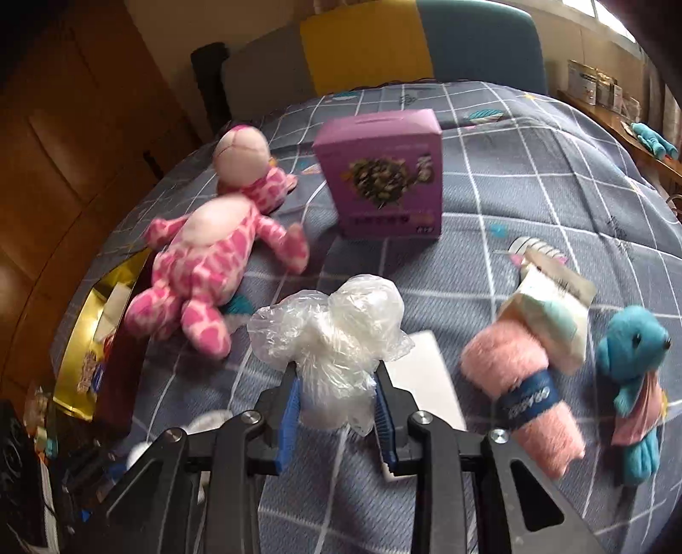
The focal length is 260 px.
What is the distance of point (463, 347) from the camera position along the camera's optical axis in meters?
0.18

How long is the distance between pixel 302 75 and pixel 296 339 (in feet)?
2.99

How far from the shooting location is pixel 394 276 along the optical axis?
240 mm

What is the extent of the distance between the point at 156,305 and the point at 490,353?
27.8 centimetres

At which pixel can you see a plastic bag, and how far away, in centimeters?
(337,337), 10.1 centimeters

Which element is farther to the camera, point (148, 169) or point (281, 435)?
point (148, 169)

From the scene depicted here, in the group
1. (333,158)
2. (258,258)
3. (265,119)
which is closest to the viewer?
(333,158)

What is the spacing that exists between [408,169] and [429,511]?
213 mm

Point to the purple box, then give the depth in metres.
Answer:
(384, 175), 0.197 metres

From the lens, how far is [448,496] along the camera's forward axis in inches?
1.72

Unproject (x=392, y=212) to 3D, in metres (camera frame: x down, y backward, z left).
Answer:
(-0.080, -0.232, -0.054)

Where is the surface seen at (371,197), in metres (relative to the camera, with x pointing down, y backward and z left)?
(-0.089, -0.220, -0.033)

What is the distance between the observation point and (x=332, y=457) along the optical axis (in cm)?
16.2

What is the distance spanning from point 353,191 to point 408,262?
3.38 inches

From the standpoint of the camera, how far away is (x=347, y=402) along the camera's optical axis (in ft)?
0.31

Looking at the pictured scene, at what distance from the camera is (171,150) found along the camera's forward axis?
1.01 m

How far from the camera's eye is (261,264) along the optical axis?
291 mm

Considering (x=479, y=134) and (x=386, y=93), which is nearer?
(x=479, y=134)

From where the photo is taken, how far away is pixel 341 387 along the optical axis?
0.312 ft
